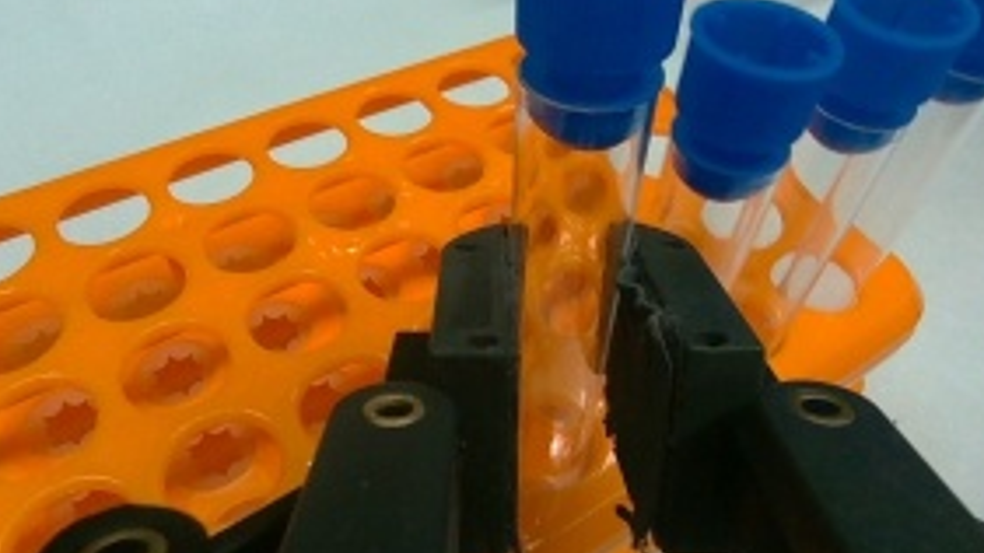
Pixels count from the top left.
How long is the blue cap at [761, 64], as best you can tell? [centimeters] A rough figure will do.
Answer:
2 centimeters
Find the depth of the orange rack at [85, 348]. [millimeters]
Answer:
131 millimeters
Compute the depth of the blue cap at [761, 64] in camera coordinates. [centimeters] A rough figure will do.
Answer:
8 centimeters
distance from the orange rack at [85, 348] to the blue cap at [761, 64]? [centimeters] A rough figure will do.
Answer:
12 centimeters
